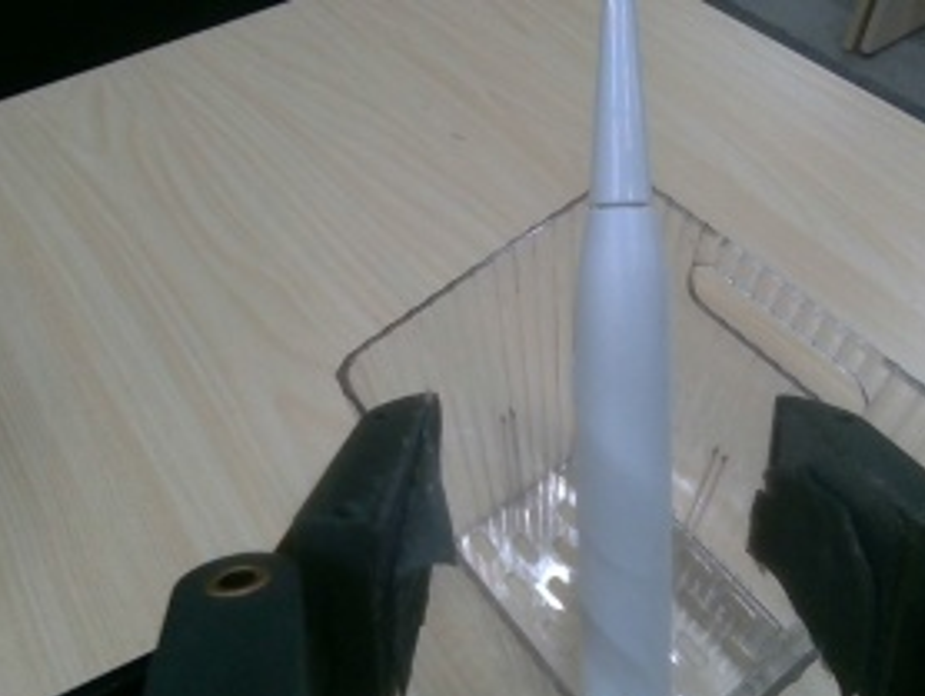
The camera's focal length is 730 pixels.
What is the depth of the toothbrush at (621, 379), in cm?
17.1
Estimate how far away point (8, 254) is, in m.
0.33
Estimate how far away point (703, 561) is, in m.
0.24
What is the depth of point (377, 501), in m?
0.07
